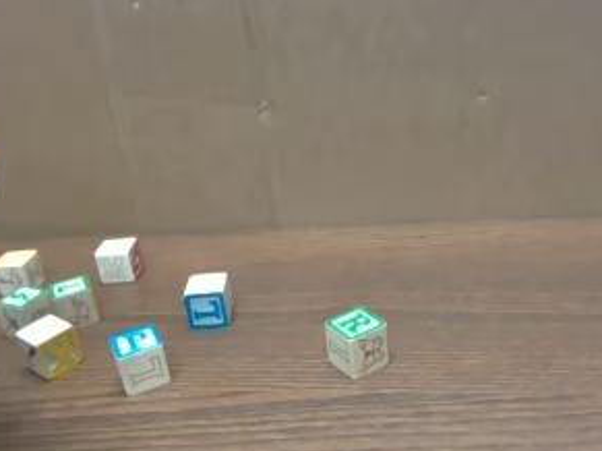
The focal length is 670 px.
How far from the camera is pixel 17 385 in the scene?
45.7cm

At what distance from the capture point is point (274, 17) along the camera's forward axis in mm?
577

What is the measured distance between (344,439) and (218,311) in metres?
0.16

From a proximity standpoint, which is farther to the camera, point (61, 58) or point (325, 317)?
point (61, 58)

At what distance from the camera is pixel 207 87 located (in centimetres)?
61.3

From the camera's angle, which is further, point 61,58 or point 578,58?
point 61,58

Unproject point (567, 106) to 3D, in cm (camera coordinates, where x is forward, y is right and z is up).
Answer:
(56.3, 22.2, 9.9)

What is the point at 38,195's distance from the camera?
0.70 meters

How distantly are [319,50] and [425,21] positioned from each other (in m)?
0.09

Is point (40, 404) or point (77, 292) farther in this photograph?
point (77, 292)

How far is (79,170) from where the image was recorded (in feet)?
2.22

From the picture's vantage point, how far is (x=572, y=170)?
0.58 m

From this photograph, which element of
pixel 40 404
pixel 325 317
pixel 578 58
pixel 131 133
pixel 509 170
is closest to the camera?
pixel 40 404

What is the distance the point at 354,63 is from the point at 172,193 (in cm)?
22.0

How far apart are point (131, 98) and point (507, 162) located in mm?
348

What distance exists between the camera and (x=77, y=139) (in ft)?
2.18

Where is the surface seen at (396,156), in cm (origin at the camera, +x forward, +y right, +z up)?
(60.7, 8.5, 6.2)

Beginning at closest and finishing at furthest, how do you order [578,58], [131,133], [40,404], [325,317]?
[40,404] → [325,317] → [578,58] → [131,133]

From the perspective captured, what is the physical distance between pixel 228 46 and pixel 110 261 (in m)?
0.21

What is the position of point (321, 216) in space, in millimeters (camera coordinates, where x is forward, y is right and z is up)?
(644, 20, 8)

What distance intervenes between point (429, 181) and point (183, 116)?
234 mm

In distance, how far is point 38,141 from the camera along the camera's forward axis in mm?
674

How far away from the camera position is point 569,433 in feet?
1.16
